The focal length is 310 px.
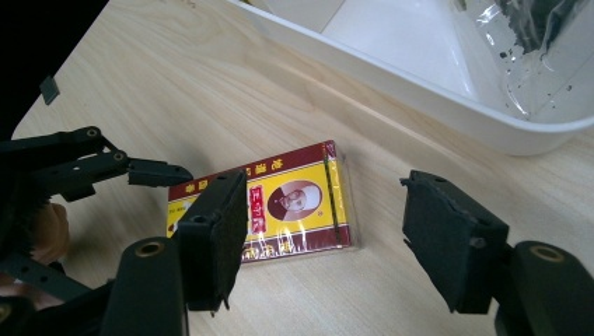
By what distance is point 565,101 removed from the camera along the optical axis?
0.371 ft

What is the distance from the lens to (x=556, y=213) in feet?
0.45

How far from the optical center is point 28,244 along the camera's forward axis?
170 millimetres

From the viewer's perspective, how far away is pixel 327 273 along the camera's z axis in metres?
0.17

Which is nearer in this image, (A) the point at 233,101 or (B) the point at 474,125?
(B) the point at 474,125

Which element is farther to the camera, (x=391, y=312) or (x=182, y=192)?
(x=182, y=192)

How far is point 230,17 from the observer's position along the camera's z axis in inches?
10.73

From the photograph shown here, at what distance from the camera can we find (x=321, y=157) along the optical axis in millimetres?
169

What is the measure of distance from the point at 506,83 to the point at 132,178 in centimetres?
21.8

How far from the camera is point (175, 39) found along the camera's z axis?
29.9cm

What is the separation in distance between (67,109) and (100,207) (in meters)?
0.15

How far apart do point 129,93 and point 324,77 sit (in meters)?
0.21

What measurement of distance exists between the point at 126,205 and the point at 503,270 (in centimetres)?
27.2

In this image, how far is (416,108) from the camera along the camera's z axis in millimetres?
165

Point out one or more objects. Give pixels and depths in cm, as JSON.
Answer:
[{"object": "box", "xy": [271, 206], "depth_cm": 17.4}, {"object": "tray wall", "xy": [420, 90], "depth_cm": 13.2}]

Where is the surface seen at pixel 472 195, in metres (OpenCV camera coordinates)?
(0.089, 0.013, 0.153)

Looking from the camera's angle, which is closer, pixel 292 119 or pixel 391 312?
pixel 391 312

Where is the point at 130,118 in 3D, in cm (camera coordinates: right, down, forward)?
(-16.0, -4.9, 29.3)
